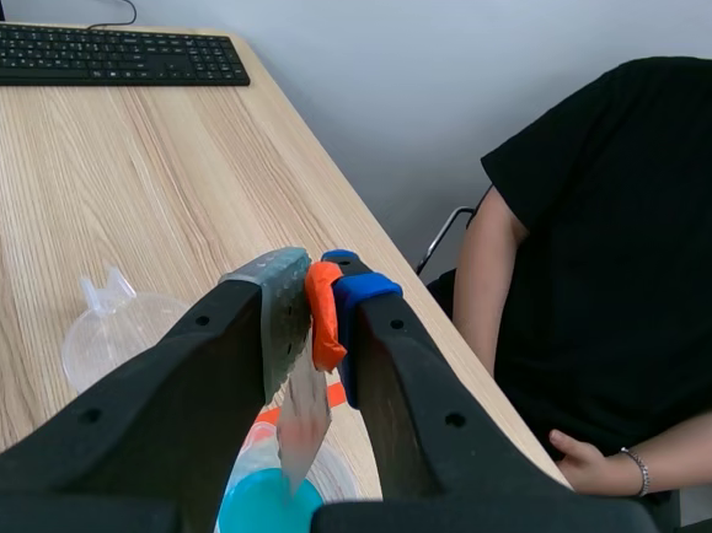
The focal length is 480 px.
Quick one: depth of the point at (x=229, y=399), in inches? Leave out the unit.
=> 4
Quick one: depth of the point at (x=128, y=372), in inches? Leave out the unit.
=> 3
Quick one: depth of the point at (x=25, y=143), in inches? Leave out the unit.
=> 21
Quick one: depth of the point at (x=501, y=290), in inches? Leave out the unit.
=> 28
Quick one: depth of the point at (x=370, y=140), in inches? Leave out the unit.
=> 36
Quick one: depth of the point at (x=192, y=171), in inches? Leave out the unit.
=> 23
